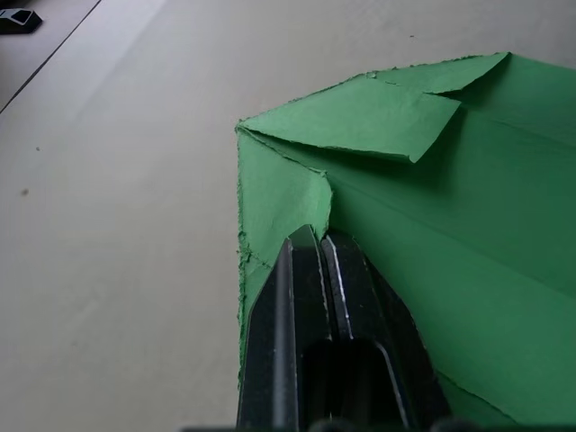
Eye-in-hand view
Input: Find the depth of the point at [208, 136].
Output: Approx. 13.7 centimetres.
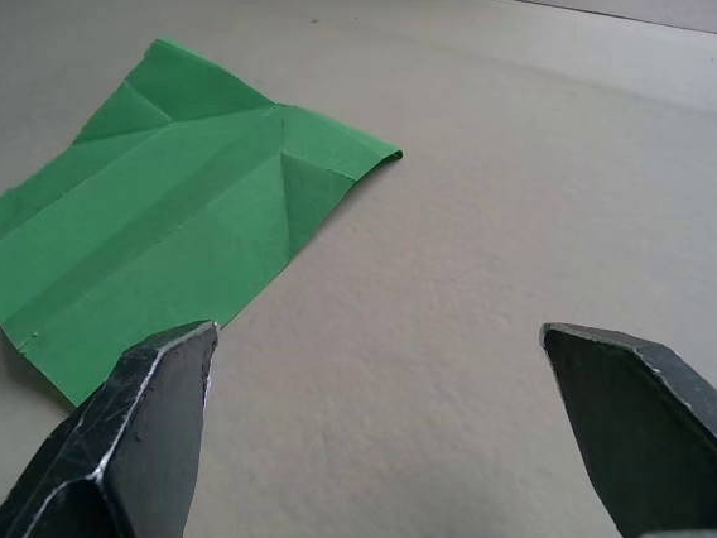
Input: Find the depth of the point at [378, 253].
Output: Approx. 16.3 centimetres.
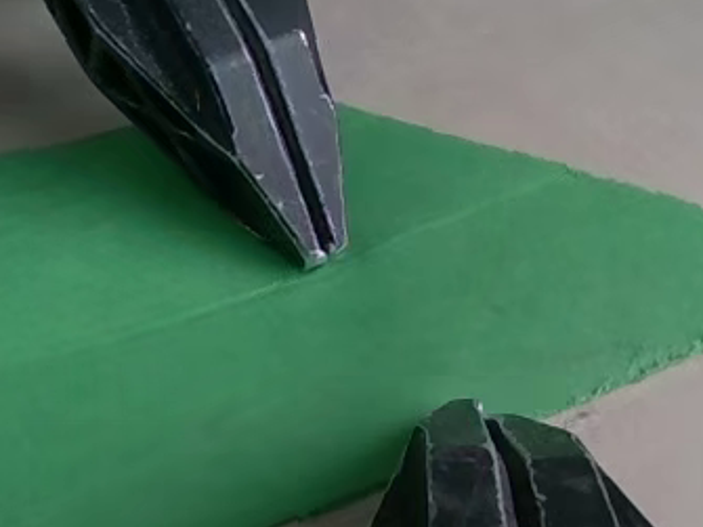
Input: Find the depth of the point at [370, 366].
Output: Approx. 11.0 centimetres.
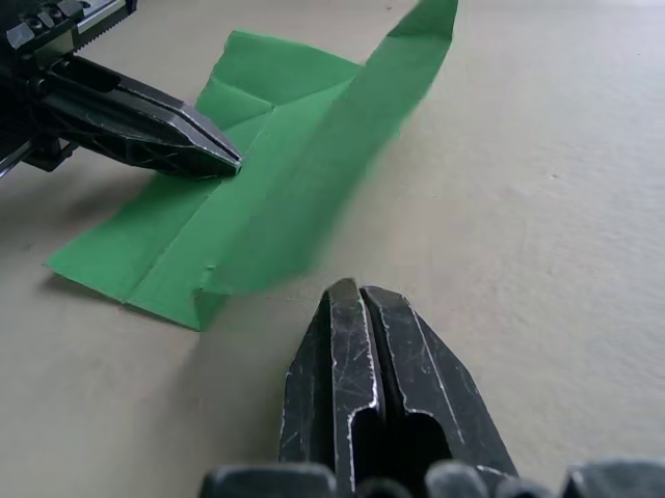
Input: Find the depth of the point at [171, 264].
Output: Approx. 13.9 centimetres.
